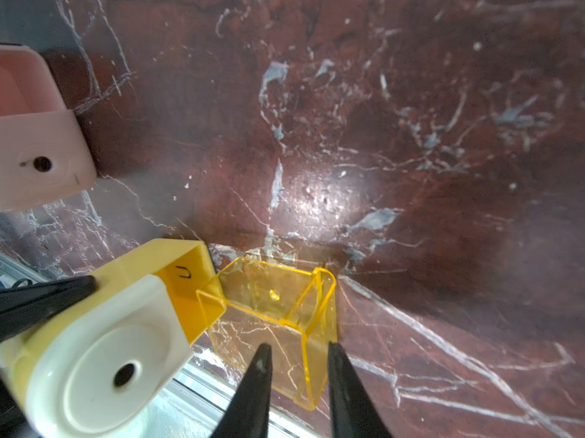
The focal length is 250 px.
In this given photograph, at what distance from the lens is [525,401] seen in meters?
0.097

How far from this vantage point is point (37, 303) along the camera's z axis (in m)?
0.099

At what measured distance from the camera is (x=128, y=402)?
101 mm

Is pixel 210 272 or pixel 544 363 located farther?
pixel 210 272

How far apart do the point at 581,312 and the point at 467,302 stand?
0.030 meters

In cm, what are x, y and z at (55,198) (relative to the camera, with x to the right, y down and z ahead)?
(-14.3, -1.2, 15.2)

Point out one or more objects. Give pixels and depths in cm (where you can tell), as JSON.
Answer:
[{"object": "pink shell", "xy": [18, 152], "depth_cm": 13.4}, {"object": "tray", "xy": [275, 300]}]

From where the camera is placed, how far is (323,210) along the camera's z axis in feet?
0.341

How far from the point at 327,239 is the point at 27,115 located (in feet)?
0.560

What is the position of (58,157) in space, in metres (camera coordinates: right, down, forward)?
(-0.138, -0.034, 0.149)

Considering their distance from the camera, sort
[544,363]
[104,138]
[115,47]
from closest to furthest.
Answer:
[544,363], [115,47], [104,138]

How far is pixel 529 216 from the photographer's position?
0.072 m

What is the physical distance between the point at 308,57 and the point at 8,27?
0.202 m

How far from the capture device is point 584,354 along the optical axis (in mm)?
80

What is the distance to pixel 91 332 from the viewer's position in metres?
0.094

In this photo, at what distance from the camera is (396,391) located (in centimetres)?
12.8

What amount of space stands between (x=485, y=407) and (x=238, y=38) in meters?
0.174

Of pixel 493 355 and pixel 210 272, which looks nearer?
pixel 493 355
